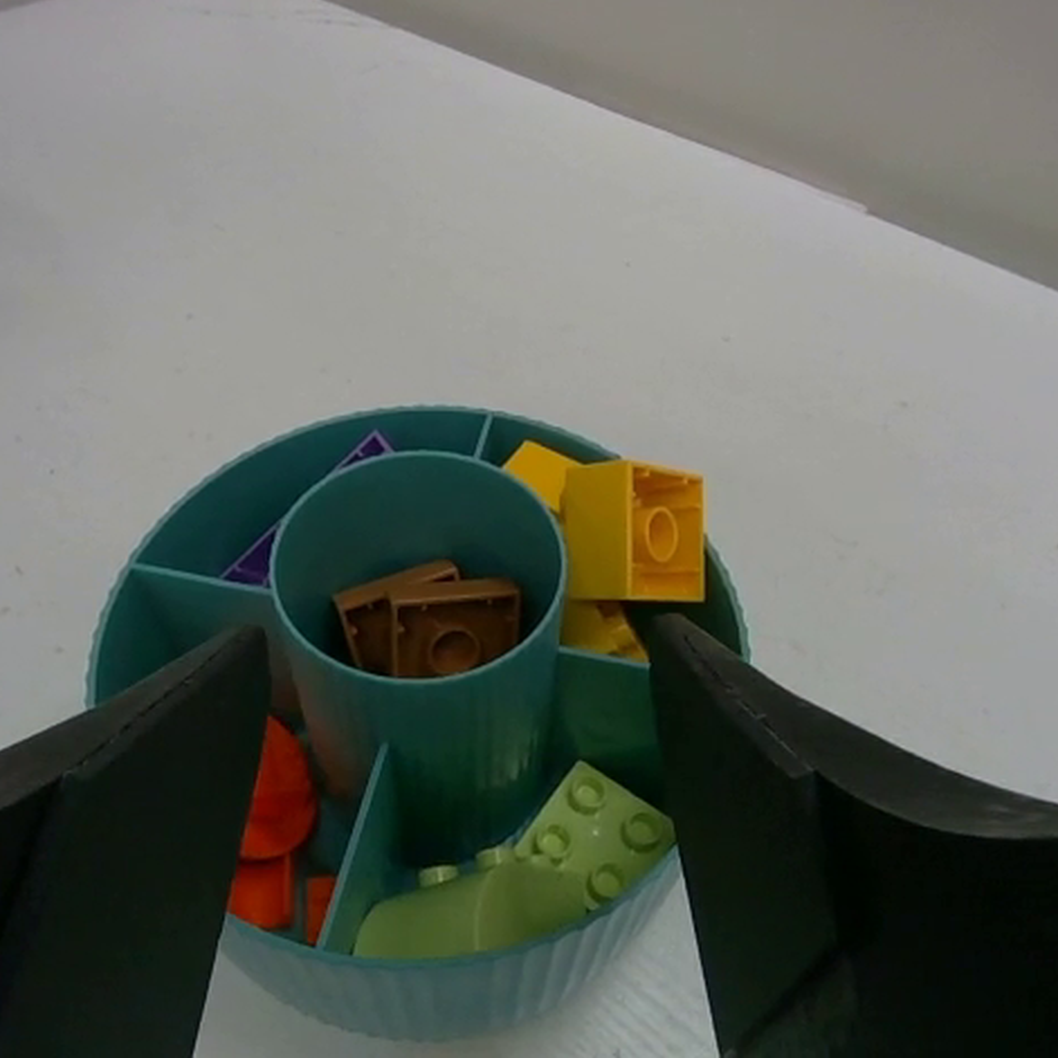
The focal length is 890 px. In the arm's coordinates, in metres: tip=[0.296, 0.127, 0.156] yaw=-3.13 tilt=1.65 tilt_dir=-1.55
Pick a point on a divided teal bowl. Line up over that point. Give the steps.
Divided teal bowl: at (169, 603)
Going straight down, the gripper lands at: (456, 862)
Error right in the picture ≈ -0.069 m
Error up in the picture ≈ 0.043 m
Picture right, in the arm's axes = (cos(yaw), sin(yaw)) = (cos(-3.13), sin(-3.13)) = (-1.000, -0.012)
Picture up, in the arm's axes = (-sin(yaw), cos(yaw)) = (0.012, -1.000)
Move = error right × picture right + error up × picture up = -0.069 × (-1.000, -0.012) + 0.043 × (0.012, -1.000) = (0.070, -0.042) m
Goal = tip + move = (0.296, 0.127) + (0.070, -0.042) = (0.366, 0.085) m
Distance to move = √(0.070² + (-0.042)²) = 0.082 m
Lined up before the move (within 0.02 m)? 0.082 ≥ 0.02, so no
